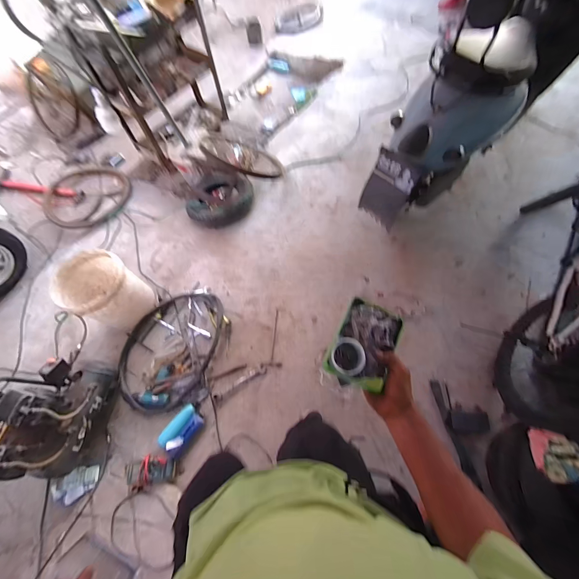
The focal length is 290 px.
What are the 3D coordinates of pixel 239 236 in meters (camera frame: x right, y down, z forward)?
(-0.291, -0.312, 1.704)

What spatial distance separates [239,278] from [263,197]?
58.5 centimetres

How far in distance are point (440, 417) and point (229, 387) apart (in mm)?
1010

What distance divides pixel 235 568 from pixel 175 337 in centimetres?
124.4

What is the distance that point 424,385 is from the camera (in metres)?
1.45

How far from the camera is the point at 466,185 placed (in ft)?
5.65

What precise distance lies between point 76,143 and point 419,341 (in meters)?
2.78

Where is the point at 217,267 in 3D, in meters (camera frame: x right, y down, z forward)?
(-0.404, -0.131, 1.662)

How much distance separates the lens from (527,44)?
1278 millimetres

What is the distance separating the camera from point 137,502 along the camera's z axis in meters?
1.27

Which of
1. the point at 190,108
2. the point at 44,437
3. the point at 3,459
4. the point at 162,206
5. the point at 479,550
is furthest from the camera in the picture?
the point at 190,108

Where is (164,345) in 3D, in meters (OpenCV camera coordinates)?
(-0.631, 0.282, 1.496)

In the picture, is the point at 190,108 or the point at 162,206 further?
the point at 190,108

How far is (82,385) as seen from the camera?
1249 mm

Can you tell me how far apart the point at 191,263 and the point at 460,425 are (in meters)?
1.60

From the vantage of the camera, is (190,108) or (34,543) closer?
(34,543)

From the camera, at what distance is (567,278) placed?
1.29m

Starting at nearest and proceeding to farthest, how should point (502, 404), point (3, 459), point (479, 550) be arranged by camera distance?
point (479, 550) < point (3, 459) < point (502, 404)

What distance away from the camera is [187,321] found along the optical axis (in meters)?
1.54

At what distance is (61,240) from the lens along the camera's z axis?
1902 mm

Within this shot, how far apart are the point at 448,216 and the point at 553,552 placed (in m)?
1.55

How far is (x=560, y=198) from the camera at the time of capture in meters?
1.56
